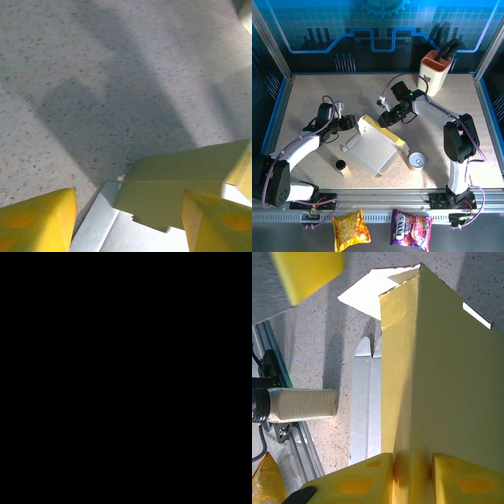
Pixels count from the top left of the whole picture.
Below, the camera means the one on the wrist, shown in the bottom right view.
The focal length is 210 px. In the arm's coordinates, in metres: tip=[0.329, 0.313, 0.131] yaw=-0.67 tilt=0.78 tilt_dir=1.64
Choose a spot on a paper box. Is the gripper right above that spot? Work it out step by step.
Paper box: at (453, 377)
Spot straight below the gripper: (413, 463)
Offset right in the image ≈ 0.011 m
Offset up in the image ≈ 0.039 m
Image right, in the arm's axes = (cos(yaw), sin(yaw)) = (cos(-0.67), sin(-0.67)) = (0.784, -0.621)
Image up, in the arm's axes = (-sin(yaw), cos(yaw)) = (0.621, 0.784)
Move = offset right × image right + offset up × image up = 0.011 × (0.784, -0.621) + 0.039 × (0.621, 0.784) = (0.033, 0.024) m
Goal = tip + move = (0.329, 0.313) + (0.033, 0.024) = (0.362, 0.337) m
Distance to move = √(0.033² + 0.024²) = 0.041 m
Lined up (within 0.02 m)? 0.041 ≥ 0.02, so no
